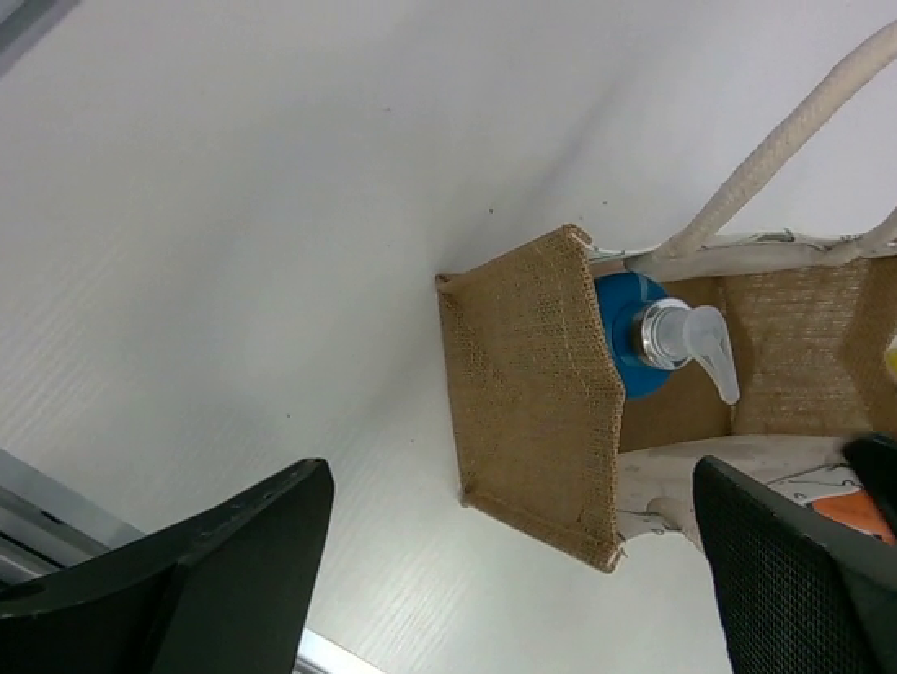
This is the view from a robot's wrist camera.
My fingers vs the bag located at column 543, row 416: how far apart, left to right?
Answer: 1.8 cm right
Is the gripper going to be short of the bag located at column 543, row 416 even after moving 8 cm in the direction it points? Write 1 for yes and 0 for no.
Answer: 1
